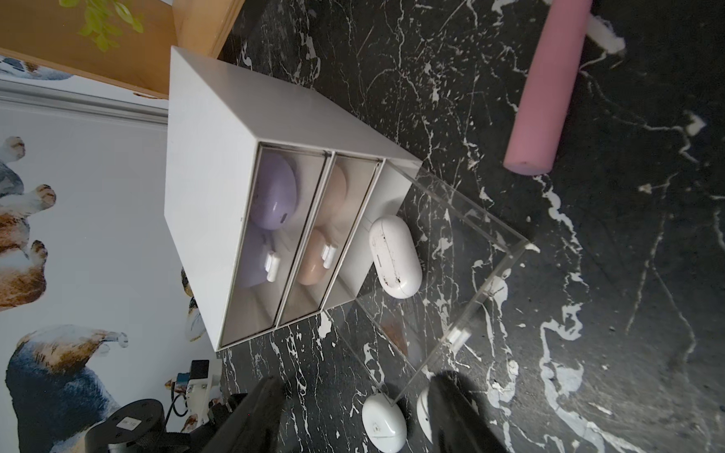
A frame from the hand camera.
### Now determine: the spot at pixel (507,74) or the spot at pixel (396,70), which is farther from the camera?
The spot at pixel (396,70).

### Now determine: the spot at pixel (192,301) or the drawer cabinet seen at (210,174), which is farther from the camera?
The spot at pixel (192,301).

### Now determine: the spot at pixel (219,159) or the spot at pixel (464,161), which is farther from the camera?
The spot at pixel (464,161).

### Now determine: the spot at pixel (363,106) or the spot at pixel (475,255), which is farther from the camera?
The spot at pixel (363,106).

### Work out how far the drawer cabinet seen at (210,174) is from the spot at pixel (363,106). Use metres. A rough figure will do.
0.16 m.

